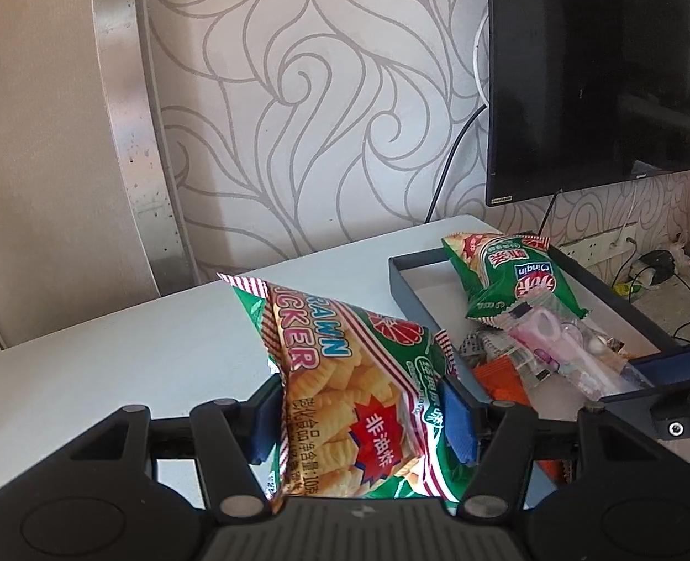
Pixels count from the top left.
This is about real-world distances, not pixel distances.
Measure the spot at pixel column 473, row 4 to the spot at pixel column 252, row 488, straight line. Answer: 69 centimeters
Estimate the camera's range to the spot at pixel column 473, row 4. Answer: 52 centimeters
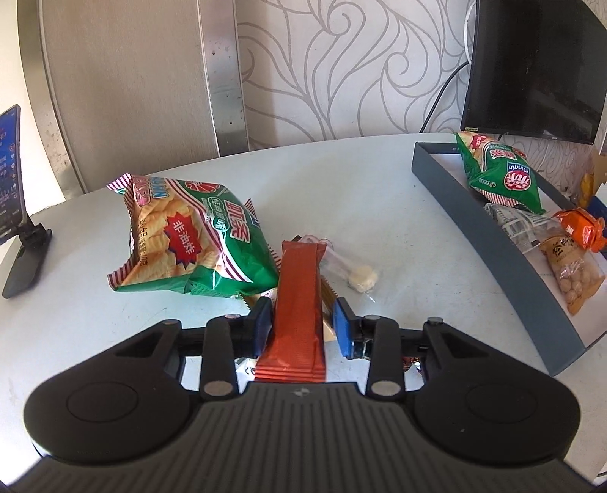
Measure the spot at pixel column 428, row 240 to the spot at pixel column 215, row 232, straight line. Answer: 19 centimeters
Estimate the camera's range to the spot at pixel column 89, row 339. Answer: 17 centimeters
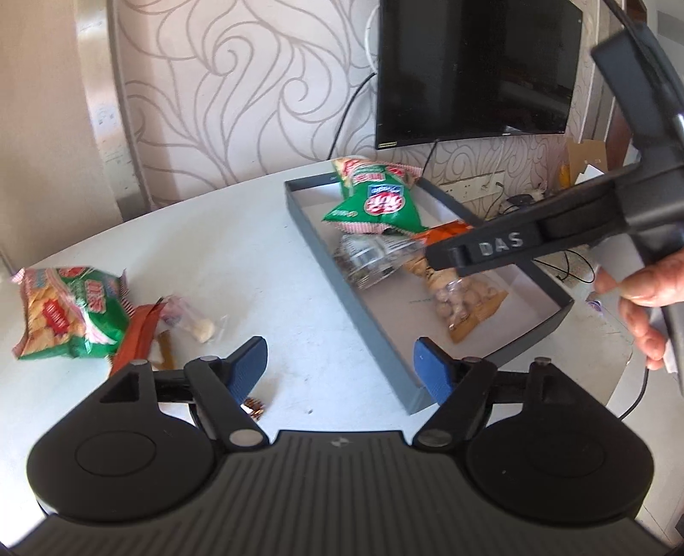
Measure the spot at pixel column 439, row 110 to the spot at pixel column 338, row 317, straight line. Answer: 57 centimeters
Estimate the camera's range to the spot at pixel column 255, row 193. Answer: 45 centimeters
